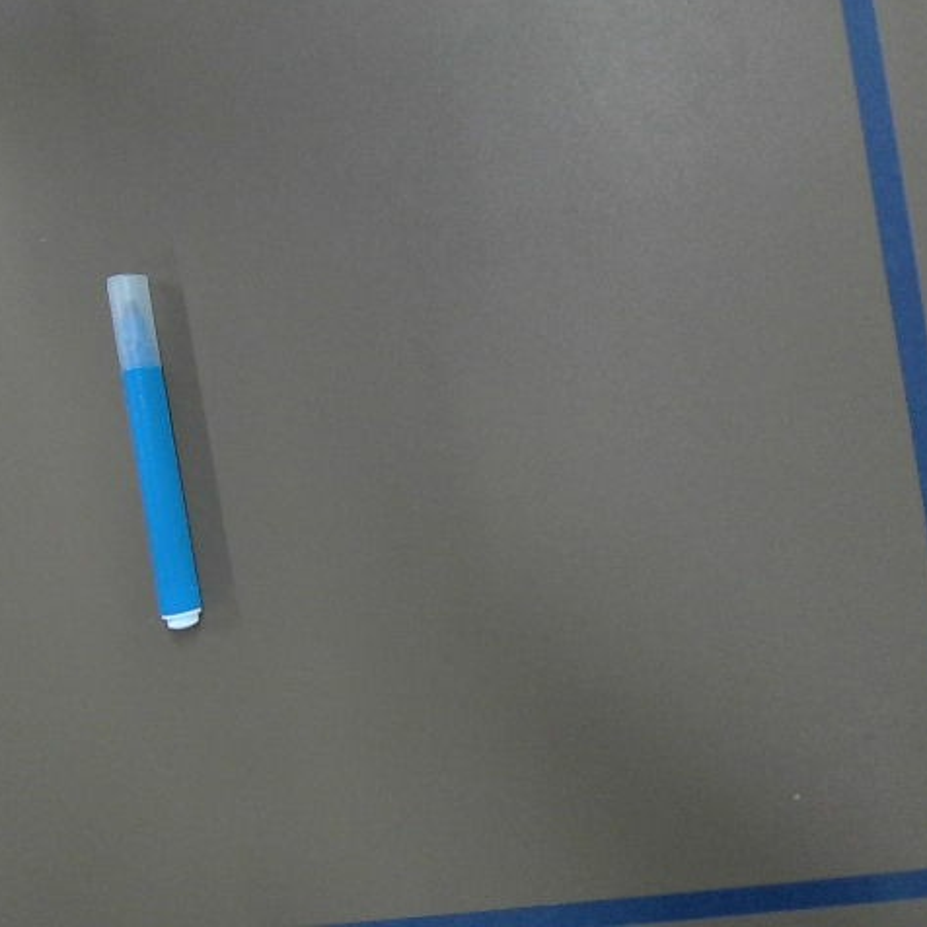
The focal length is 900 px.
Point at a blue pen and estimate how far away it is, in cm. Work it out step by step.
Pixel: (178, 585)
Edges: (126, 275), (184, 627)
Size in pixels = √((184 - 126)² + (627 - 275)²) = 357 px
Actual size ≈ 13.3 cm
Distance from the camera = focal length × actual size / size in pixels = 900 × 13.3 / 357 = 33.5 cm
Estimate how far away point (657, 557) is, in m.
0.318
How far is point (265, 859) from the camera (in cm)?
34.2
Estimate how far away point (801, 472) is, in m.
0.310
